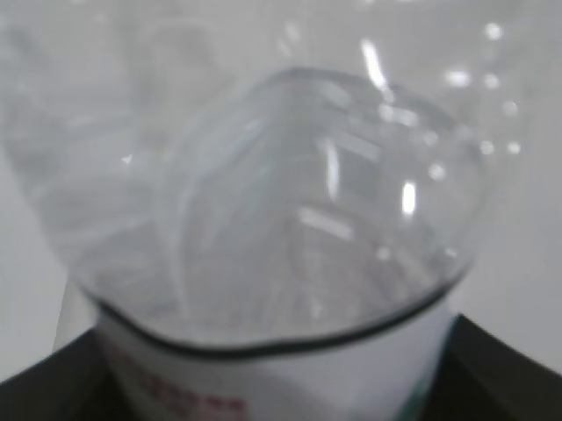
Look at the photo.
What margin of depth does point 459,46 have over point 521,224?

5.2 centimetres

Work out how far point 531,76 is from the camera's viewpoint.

38.0 centimetres

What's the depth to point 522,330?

33.5 centimetres

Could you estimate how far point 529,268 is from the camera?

33.9 centimetres

